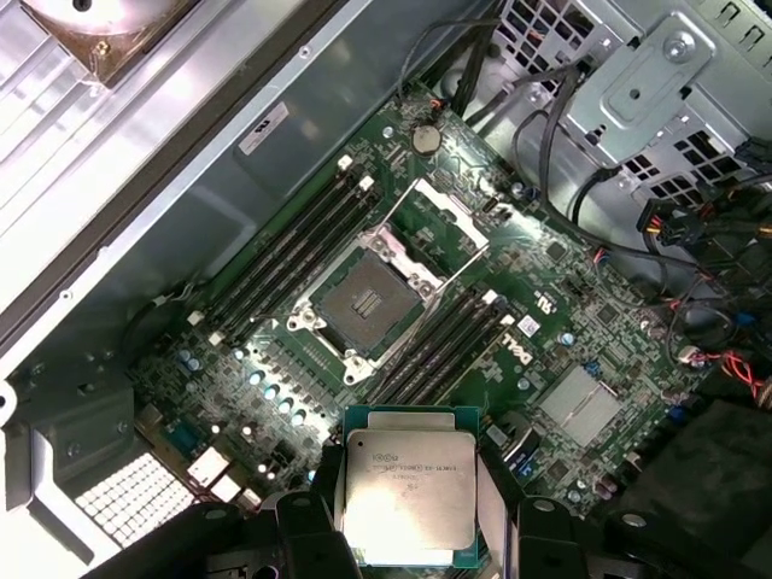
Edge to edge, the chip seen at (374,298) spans 5.8 cm.
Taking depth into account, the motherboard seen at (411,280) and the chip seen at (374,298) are 2.9 cm apart.
